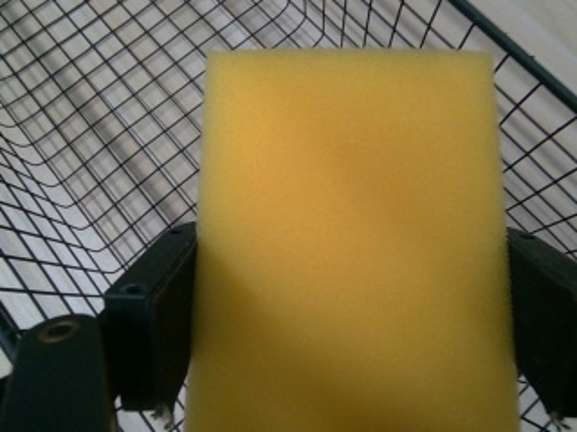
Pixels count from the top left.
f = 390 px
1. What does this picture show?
A robot gripper with dark jaws is holding a yellow sponge over a black wire basket.
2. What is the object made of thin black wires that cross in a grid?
A wire basket.
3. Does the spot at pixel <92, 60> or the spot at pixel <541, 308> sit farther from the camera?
The spot at pixel <92, 60> is further.
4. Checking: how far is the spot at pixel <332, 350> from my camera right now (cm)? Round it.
Close to 8cm.
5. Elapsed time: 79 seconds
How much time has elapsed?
The elapsed time is 79 seconds.
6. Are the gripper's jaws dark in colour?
Yes, they are.
